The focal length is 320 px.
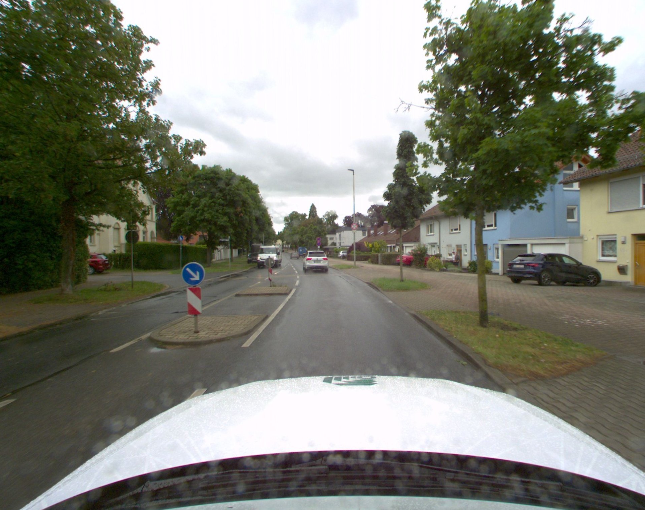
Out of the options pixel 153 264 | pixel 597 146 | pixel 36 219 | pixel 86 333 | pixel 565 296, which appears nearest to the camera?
pixel 597 146

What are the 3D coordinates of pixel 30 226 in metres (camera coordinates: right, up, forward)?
(-12.10, 1.17, 14.49)

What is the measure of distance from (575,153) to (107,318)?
444 inches

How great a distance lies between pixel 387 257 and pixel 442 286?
17877 mm

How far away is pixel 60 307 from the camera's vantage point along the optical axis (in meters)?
10.6

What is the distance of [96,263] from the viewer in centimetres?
2472

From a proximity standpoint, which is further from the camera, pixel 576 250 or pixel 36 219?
pixel 576 250

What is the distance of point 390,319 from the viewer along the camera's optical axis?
24.5 feet

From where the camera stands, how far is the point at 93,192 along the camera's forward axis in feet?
46.8

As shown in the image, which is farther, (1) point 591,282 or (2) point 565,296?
(1) point 591,282

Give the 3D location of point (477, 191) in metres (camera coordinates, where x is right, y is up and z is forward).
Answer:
(3.05, 1.23, 6.14)

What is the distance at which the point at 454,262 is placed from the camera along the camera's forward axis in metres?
28.0

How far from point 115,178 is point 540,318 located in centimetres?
1494

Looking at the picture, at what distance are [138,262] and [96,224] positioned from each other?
12.3 m

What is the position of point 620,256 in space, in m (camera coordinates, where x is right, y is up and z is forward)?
(14.42, -0.05, 14.65)

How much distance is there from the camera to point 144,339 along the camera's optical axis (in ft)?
20.2

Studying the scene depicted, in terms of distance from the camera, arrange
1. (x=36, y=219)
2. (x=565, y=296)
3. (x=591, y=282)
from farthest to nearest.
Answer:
(x=36, y=219) → (x=591, y=282) → (x=565, y=296)

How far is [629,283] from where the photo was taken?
14.2 m

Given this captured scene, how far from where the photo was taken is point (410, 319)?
7.39 m

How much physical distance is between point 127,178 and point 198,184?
62.5 feet

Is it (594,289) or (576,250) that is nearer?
(594,289)

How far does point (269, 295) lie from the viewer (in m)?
12.1

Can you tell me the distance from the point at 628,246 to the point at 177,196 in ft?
109
